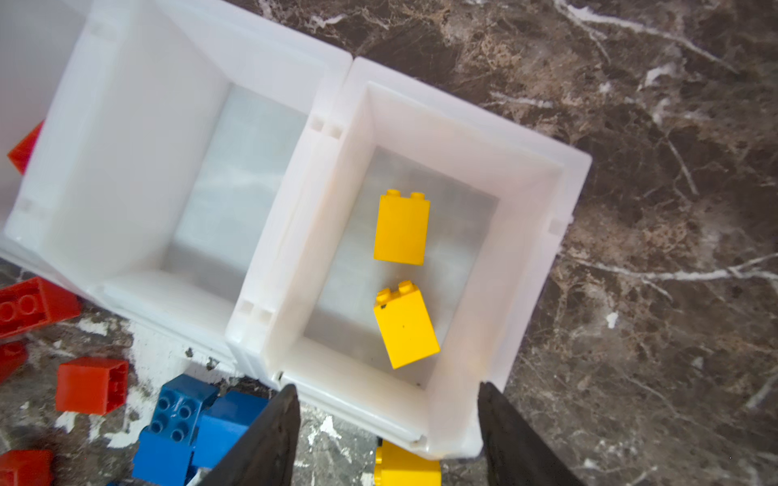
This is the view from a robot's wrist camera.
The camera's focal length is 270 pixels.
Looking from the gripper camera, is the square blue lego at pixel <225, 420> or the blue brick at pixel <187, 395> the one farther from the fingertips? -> The blue brick
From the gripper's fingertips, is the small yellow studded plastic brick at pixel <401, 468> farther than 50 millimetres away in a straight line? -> Yep
